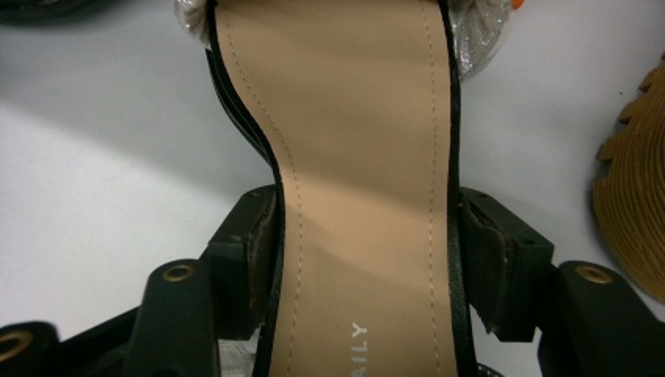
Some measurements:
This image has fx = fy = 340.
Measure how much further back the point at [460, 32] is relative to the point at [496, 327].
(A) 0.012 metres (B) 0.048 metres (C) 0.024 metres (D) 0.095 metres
C

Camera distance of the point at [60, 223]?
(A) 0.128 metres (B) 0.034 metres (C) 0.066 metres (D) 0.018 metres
A

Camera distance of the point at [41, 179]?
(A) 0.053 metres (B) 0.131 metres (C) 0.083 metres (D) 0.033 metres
B

